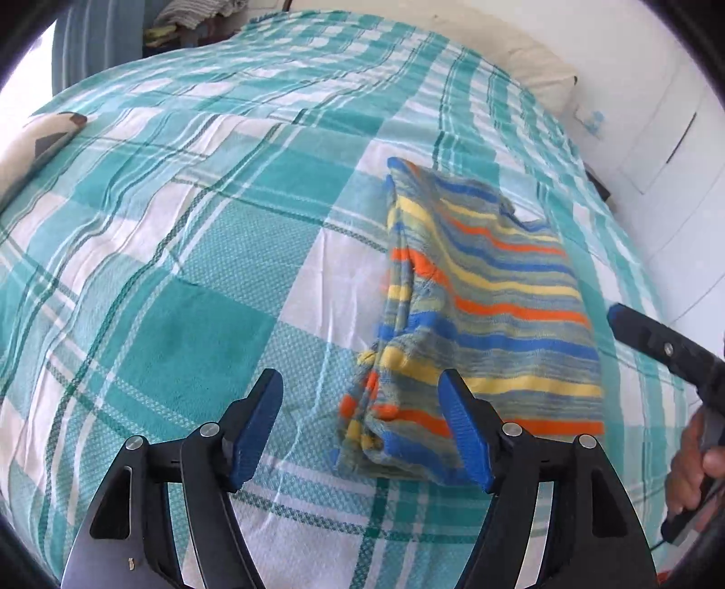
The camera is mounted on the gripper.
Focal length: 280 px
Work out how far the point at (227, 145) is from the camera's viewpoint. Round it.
I'd estimate 21 centimetres.
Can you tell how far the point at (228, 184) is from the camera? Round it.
Depth: 19 centimetres.
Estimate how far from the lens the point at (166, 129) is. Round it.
I'd estimate 21 centimetres.
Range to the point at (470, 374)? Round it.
Its depth is about 14 centimetres.
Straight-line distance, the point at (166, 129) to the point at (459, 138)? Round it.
Somewhere around 38 centimetres.
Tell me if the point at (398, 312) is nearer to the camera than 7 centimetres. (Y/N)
N
